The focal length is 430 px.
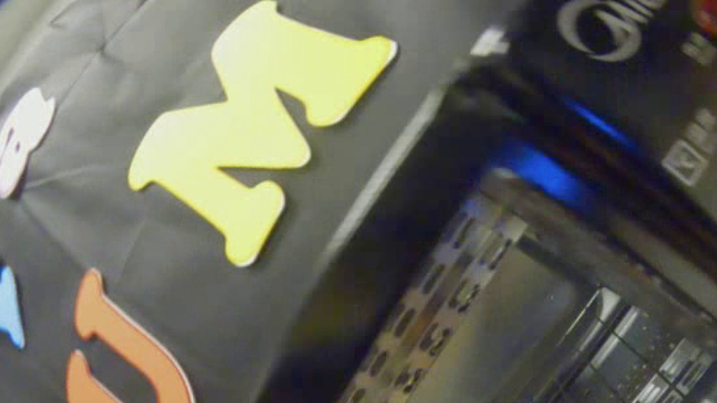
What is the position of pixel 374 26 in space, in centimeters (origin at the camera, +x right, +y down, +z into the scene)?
(0.0, -26.7, 52.6)

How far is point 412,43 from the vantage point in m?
0.507

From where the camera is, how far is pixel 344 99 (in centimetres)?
48.8

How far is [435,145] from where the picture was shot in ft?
0.229

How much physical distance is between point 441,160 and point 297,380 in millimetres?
58

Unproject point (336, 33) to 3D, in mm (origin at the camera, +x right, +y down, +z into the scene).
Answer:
(-50, -262, 540)

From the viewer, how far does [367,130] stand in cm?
47.9

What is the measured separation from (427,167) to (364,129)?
0.418 meters

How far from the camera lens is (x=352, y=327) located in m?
0.081

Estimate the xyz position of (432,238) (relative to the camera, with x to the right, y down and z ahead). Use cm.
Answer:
(1.4, 0.8, 7.7)

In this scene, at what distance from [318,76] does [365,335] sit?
1.518 feet

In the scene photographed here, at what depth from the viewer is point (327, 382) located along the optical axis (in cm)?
8.3

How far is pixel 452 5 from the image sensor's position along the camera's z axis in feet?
1.632

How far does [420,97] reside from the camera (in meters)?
0.488

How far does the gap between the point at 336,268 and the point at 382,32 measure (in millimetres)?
521

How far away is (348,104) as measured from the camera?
493 mm
